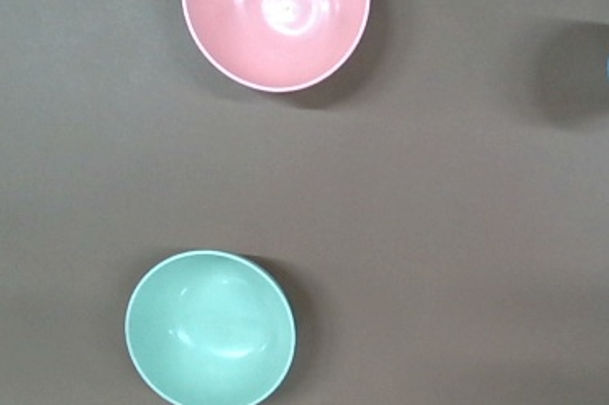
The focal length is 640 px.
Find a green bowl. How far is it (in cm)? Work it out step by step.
Position in the image: (209, 325)
Edges: (125, 332), (294, 332)
Apparent span = 294 − 125 = 169 px
Actual span ≈ 13.5 cm
Distance = focal length × actual span ÷ apparent span = 640 × 13.5 ÷ 169 = 51.1 cm
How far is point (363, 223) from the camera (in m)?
0.53
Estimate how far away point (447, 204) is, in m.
0.53
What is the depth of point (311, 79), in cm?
46.5
